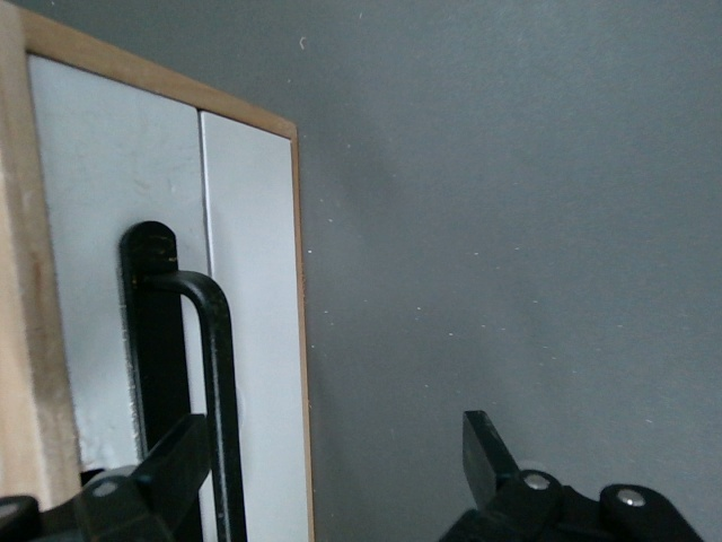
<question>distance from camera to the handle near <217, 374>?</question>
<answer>About 17.4cm.</answer>
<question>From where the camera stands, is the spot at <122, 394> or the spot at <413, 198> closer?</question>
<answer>The spot at <122, 394> is in front.</answer>
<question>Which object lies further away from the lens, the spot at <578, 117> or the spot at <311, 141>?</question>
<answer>That would be the spot at <311, 141>.</answer>
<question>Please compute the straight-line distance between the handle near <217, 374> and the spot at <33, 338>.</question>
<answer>The distance is about 6.3cm.</answer>
